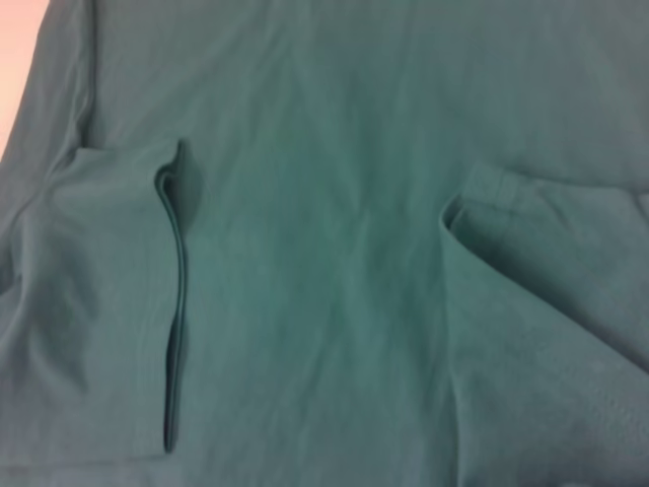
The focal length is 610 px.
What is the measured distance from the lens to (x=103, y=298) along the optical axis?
333 mm

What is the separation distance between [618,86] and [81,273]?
0.28 m

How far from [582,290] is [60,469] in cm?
25.0

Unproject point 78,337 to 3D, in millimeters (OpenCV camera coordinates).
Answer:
(-134, 48, 328)

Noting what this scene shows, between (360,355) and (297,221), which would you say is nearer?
(360,355)

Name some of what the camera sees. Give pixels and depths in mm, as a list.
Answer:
- shirt [325, 255]: 285 mm

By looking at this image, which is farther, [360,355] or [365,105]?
[365,105]

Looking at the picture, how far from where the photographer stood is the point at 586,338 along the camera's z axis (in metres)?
0.22

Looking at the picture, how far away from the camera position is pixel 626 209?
0.765 feet

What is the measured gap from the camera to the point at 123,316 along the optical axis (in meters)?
0.32

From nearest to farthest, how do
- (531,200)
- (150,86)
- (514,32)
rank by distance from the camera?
(531,200) < (514,32) < (150,86)

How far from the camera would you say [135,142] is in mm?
381

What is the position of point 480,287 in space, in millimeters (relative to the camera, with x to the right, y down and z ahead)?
(59, 16, 243)

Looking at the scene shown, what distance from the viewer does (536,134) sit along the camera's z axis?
26.5 centimetres

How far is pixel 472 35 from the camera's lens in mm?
303

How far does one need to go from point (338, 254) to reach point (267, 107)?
0.359ft

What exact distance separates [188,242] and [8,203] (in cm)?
15.9

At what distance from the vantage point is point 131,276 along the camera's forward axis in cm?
33.1
